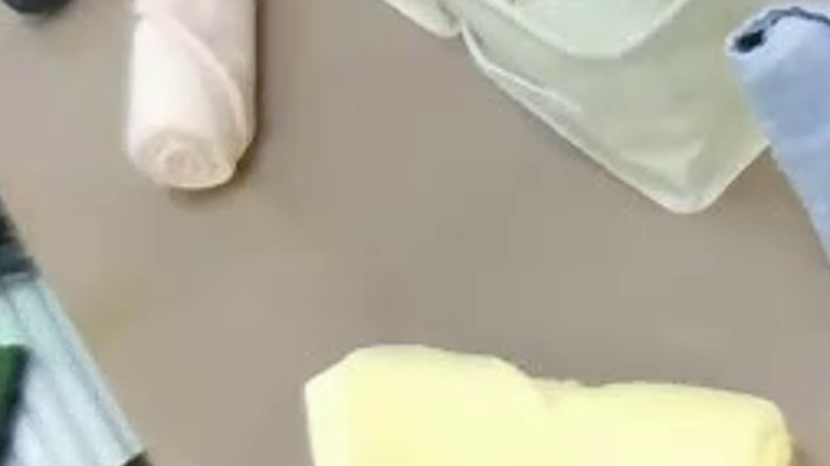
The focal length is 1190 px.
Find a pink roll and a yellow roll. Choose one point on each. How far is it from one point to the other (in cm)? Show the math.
Pink roll: at (191, 50), depth ≈ 76.3 cm
Yellow roll: at (444, 444), depth ≈ 54.0 cm
Gap in the image plane ≈ 27.7 cm
Depth gap = 76.3 - 54.0 = 22.3 cm
Straight-line distance = √(gap in the image plane² + depth gap²) = √(27.7² + 22.3²) = 35.6 cm
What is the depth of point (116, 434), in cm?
89.7
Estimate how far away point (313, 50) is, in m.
0.818
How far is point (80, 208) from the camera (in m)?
0.834
